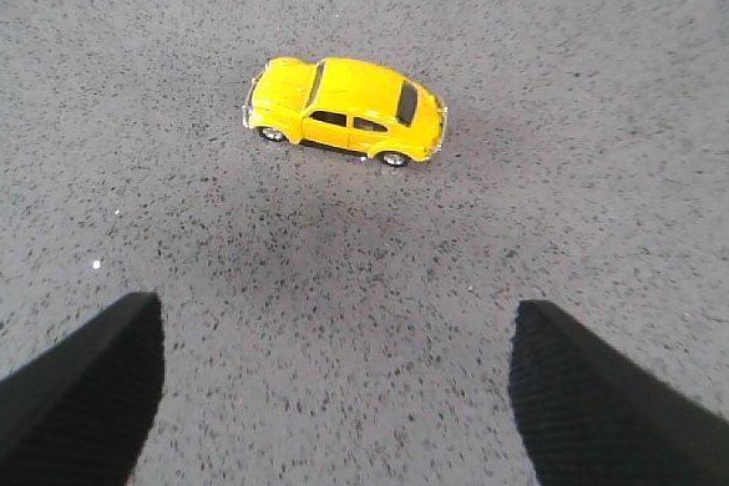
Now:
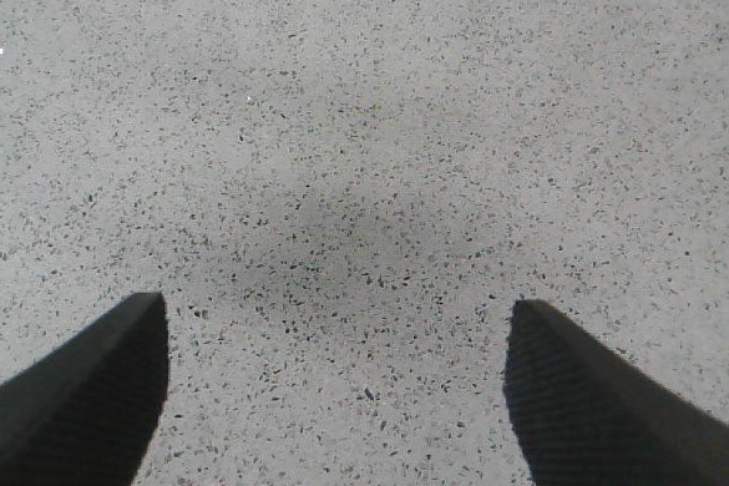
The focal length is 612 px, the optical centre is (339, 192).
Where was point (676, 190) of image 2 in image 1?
[591, 292]
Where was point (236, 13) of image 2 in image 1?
[156, 117]
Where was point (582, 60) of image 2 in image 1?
[499, 157]
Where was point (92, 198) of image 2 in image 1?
[3, 324]
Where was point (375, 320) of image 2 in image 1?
[292, 446]
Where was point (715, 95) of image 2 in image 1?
[629, 190]
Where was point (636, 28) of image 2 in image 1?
[551, 122]
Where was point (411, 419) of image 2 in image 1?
out of view
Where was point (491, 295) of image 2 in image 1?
[409, 413]
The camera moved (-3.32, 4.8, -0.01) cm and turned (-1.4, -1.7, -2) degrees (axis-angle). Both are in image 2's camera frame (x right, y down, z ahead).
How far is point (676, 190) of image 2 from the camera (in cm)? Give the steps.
Match in image 1: (591, 292)
Lens distortion: small
With the camera's turn undone = (591, 292) rotated by (1.4, 1.7, 2) degrees = (608, 287)
Parallax in y = 287 - 190 = 97 px
Pixels from centre = 287 - 192 = 95 px
Depth = (focal length · move down - pixels from centre · move ahead) / parallax = (612 · 4.8 - 95 · (-0.01)) / 97 = (2937.6 - (-0.95)) / 97 = 2938.55 / 97 = 30.3 cm
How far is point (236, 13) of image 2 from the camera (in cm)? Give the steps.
Match in image 1: (156, 117)
Lens distortion: small
With the camera's turn undone = (156, 117) rotated by (1.4, 1.7, 2) degrees = (178, 96)
Parallax in y = 96 - 13 = 83 px
Pixels from centre = 96 - 192 = -96 px
Depth = (focal length · move down - pixels from centre · move ahead) / parallax = (612 · 4.8 - (-96) · (-0.01)) / 83 = (2937.6 - 0.96) / 83 = 2936.64 / 83 = 35.4 cm
